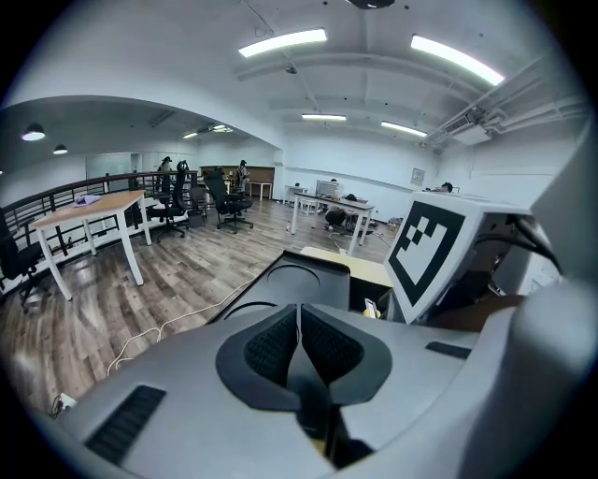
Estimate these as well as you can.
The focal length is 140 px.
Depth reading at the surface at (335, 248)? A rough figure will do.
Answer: About 2.2 m.
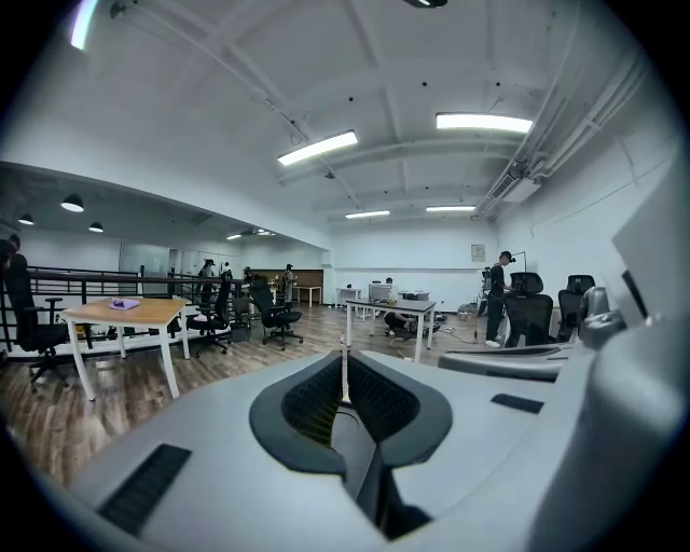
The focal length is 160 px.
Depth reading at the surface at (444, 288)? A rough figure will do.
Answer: About 4.6 m.
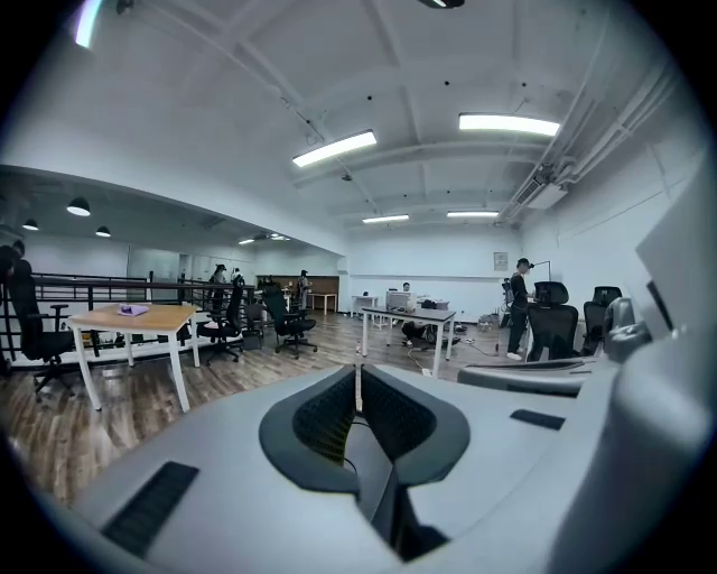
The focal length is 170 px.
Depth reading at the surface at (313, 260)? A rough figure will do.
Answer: About 5.7 m.
